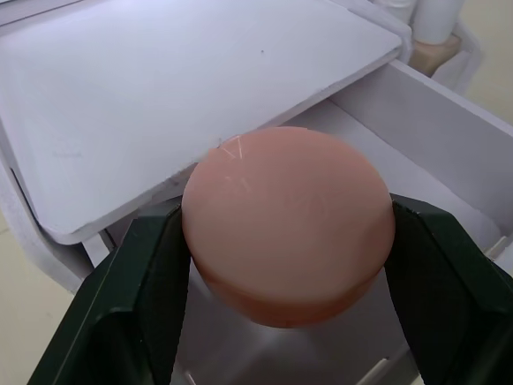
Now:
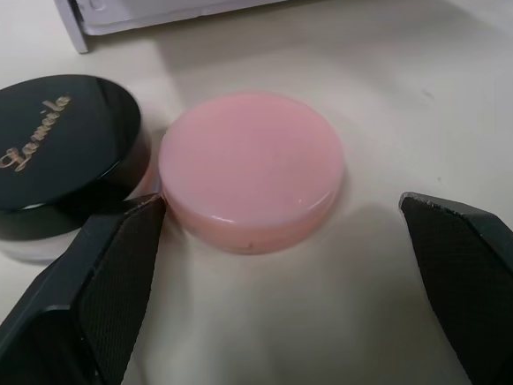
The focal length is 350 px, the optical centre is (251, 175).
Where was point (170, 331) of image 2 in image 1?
out of view
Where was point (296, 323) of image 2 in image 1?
out of view
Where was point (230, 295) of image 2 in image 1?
out of view
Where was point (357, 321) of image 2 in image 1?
out of view
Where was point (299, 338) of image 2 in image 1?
out of view
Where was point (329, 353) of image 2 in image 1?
out of view
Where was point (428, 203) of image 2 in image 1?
on the gripper
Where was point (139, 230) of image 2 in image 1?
on the gripper
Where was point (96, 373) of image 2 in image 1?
on the gripper
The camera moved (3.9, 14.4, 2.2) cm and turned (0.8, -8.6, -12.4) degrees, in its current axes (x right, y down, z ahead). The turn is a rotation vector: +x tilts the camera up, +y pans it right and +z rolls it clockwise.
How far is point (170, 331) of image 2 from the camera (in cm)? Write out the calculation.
Match in image 1: out of view, so can't triangulate
Depth by eye ~ 8.7 cm
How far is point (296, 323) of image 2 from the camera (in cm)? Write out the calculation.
Match in image 1: out of view, so can't triangulate
Depth by eye ~ 8.8 cm
